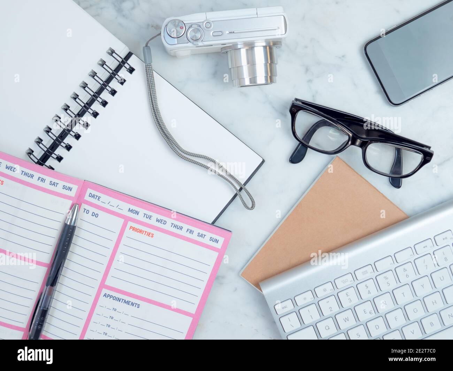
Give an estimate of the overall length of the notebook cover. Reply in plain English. Judging from the image, the notebook cover is about 14.6 cm long.
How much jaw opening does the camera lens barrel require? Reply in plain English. The camera lens barrel measures 4.1 cm across.
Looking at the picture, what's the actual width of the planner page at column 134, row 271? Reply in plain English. The width across the planner page at column 134, row 271 works out to 14.8 cm.
